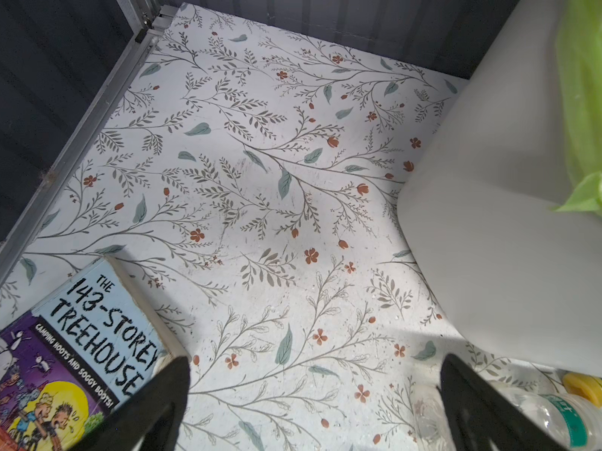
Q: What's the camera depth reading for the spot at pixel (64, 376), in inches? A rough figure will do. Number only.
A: 8
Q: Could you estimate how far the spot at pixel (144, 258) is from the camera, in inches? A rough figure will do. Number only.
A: 11
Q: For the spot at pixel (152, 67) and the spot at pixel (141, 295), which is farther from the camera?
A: spot at pixel (152, 67)
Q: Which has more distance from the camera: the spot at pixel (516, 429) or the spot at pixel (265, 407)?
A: spot at pixel (265, 407)
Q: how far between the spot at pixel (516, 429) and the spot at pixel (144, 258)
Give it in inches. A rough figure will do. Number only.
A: 12
